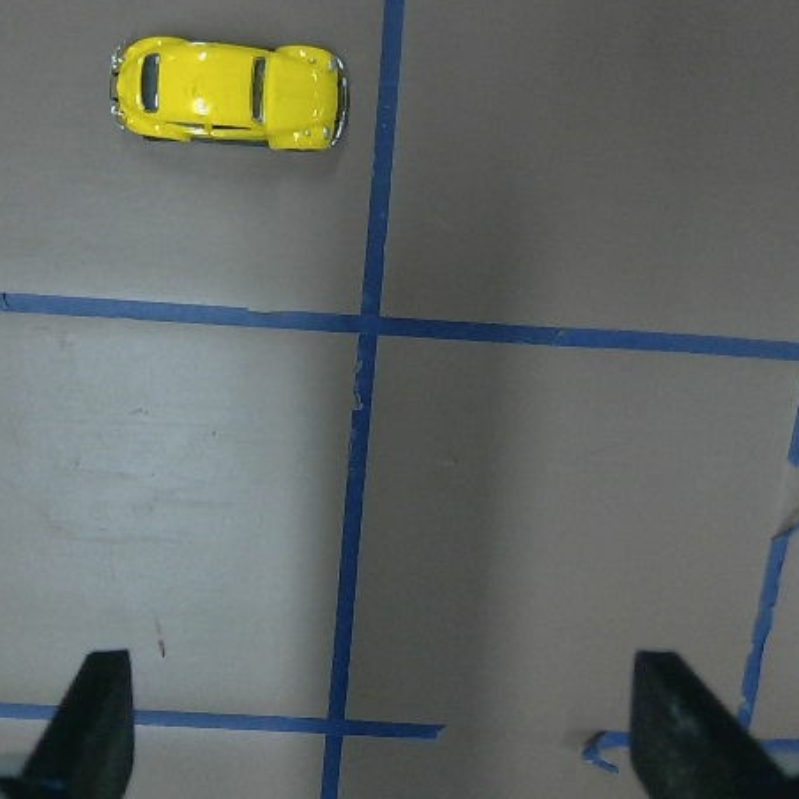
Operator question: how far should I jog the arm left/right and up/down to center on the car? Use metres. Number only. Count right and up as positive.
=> [-0.076, 0.165]
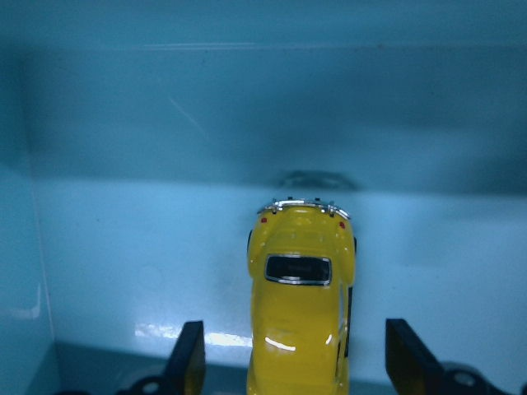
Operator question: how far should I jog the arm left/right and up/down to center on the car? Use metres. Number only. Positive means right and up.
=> [0.003, 0.040]
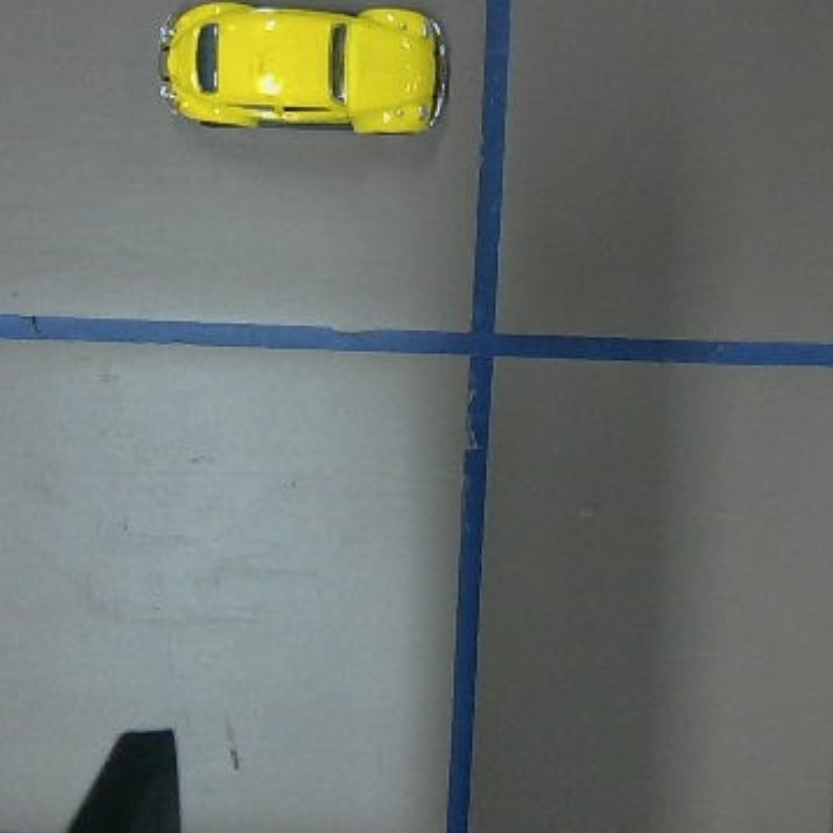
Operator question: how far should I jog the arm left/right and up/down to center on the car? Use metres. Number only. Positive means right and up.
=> [-0.082, 0.145]
